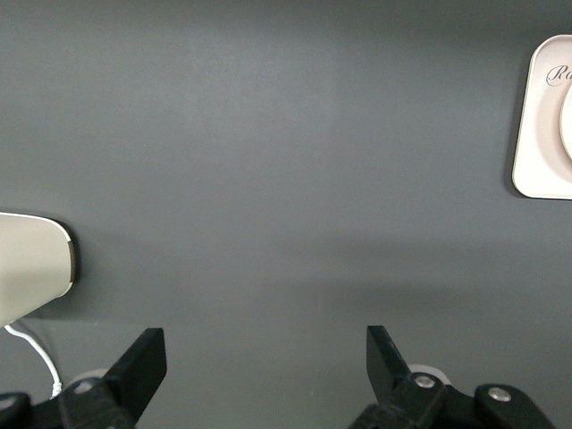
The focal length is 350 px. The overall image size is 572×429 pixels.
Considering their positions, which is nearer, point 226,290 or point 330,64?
point 330,64

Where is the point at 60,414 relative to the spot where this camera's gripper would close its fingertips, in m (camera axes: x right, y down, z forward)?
(-0.054, -0.007, -0.068)

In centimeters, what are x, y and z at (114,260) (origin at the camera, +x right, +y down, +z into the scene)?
(-28.7, 7.0, 56.8)

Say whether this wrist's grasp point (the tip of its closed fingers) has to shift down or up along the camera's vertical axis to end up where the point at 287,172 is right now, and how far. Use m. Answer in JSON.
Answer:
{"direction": "up", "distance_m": 0.131}

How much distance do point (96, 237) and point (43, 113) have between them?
206 millimetres

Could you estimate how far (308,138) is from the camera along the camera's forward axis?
1.694ft

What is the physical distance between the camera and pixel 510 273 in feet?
1.769

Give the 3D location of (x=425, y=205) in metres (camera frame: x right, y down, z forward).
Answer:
(0.209, -0.020, 0.526)

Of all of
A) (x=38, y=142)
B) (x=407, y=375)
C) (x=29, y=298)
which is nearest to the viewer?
(x=407, y=375)

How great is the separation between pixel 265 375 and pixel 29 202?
48.5 cm

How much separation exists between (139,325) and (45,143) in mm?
331

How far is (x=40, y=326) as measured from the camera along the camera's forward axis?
59.7cm

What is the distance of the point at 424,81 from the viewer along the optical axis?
1.618 feet

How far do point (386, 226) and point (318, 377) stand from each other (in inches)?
11.15

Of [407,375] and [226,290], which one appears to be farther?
[226,290]

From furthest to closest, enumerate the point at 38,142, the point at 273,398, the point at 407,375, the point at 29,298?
the point at 273,398 > the point at 38,142 > the point at 29,298 > the point at 407,375

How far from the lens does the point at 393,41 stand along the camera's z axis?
1.593 ft

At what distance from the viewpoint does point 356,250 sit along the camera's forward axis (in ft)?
1.788

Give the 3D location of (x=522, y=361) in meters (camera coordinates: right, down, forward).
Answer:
(0.384, 0.236, 0.565)

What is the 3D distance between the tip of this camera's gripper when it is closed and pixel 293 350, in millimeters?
448

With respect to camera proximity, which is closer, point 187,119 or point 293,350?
point 187,119

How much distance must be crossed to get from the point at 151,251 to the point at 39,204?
19.6cm

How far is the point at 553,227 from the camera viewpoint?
1.715ft

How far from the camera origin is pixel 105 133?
0.530m

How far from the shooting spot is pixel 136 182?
0.542 meters

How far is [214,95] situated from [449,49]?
34.2cm

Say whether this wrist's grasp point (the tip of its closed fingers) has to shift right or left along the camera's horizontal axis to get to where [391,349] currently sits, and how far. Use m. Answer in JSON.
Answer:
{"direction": "right", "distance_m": 0.048}
